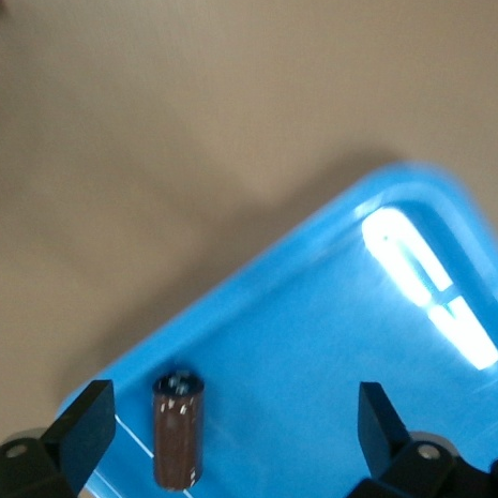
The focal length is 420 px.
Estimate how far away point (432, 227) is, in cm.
21.8
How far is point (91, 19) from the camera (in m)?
0.211
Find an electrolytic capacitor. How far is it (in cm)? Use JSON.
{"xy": [178, 429], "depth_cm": 22.5}
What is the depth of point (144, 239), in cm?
23.5
